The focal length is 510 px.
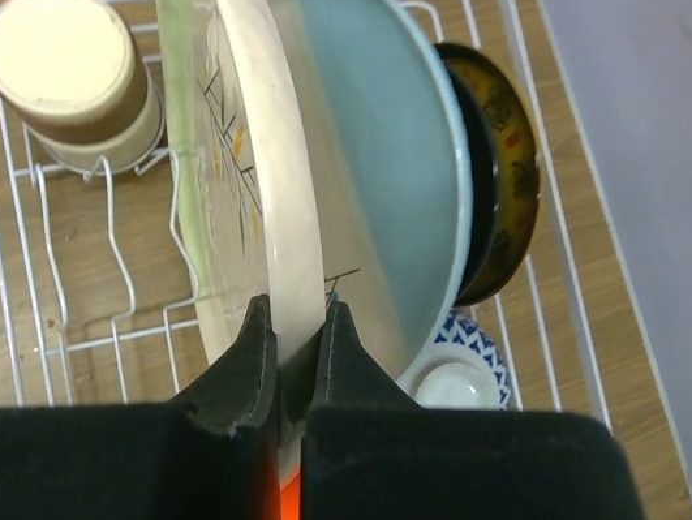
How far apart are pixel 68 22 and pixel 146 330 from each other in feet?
0.61

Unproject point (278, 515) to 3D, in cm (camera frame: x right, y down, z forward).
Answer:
(-1.0, 3.7, 7.5)

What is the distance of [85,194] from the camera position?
1.078ft

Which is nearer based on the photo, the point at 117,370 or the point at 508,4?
the point at 508,4

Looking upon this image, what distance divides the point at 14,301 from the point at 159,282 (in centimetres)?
9.0

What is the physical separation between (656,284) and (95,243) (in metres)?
0.43

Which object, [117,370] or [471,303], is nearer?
[471,303]

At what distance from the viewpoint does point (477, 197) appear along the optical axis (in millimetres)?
243

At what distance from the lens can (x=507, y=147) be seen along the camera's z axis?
256 millimetres

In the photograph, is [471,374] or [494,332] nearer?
[471,374]

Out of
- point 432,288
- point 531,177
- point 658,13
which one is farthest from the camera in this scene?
point 658,13

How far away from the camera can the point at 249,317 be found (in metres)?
0.12

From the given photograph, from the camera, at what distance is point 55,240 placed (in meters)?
0.32

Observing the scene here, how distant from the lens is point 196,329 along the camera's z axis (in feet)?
1.11

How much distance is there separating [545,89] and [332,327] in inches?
14.26

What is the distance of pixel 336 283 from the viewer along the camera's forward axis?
0.779 ft

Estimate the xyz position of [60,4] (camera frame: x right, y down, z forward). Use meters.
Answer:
(-0.133, -0.119, 0.228)

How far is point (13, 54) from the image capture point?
221mm

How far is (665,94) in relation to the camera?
37.4 cm

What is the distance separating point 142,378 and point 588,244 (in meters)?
0.34

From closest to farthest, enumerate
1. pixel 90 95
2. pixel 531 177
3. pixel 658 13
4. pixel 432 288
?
1. pixel 432 288
2. pixel 90 95
3. pixel 531 177
4. pixel 658 13

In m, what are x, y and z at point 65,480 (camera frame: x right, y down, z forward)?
(-0.017, 0.014, 0.031)

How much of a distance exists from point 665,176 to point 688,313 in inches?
4.29
